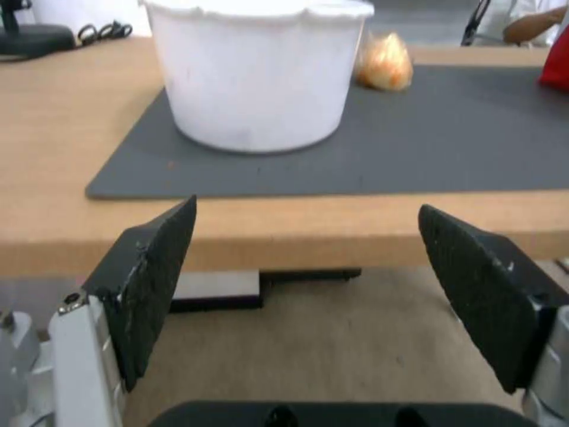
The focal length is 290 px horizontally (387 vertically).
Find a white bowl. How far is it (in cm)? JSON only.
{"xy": [258, 72], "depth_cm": 22.9}
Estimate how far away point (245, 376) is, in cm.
95.7
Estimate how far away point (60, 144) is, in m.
0.284
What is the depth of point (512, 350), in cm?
7.9
